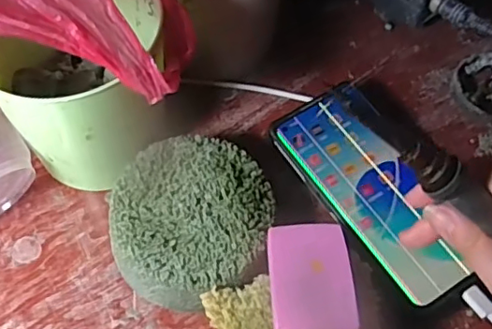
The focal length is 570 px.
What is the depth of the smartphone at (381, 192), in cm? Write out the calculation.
Opposite edges: (308, 101), (435, 302)
Actual span parallel to the image plane ≈ 15.7 cm
Span in pixels = sqrt((435 - 308)^2 + (302 - 101)^2) = 238 px
Distance = focal length * actual span / span in pixels = 570 * 15.7 / 238 = 37.6 cm
